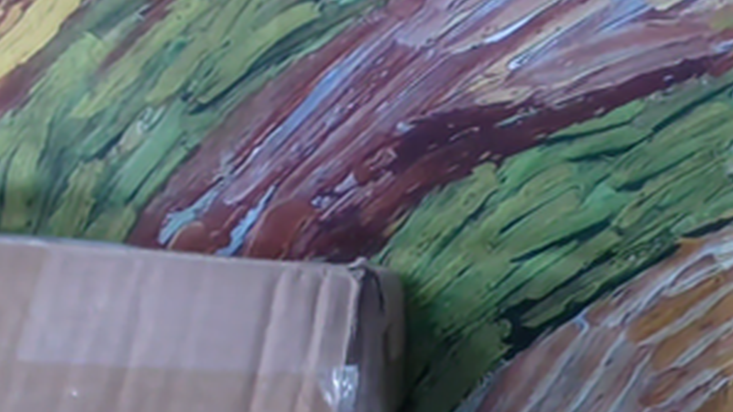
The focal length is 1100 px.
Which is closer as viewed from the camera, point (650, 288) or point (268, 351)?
point (268, 351)

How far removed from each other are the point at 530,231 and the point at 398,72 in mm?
80

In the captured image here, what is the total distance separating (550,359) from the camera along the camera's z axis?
1.383ft

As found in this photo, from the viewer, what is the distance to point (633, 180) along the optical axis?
423 mm

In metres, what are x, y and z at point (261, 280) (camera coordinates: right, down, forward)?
(-0.027, 0.019, 0.284)

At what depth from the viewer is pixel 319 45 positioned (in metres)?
0.43

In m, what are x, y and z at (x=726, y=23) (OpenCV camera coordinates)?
(0.140, -0.071, 0.424)

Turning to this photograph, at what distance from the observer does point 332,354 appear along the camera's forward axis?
0.875 feet

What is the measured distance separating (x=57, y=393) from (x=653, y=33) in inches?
10.52

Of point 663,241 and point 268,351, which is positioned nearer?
point 268,351

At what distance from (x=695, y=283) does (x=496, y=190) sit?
0.09 m

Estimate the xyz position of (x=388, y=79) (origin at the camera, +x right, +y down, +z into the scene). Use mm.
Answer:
(9, -49, 433)

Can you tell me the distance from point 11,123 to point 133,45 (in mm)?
56

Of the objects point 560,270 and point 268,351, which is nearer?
point 268,351

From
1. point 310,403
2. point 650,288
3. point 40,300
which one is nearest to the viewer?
point 310,403

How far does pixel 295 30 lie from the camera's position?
17.18 inches

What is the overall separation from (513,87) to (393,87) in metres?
0.05

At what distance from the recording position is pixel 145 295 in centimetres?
28.3

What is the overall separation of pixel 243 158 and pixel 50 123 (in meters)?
0.07

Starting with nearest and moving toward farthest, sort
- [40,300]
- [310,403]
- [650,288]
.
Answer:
[310,403] < [40,300] < [650,288]

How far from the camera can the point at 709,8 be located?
424mm

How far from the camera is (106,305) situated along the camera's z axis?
0.923 ft

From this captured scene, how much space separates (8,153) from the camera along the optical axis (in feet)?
1.45
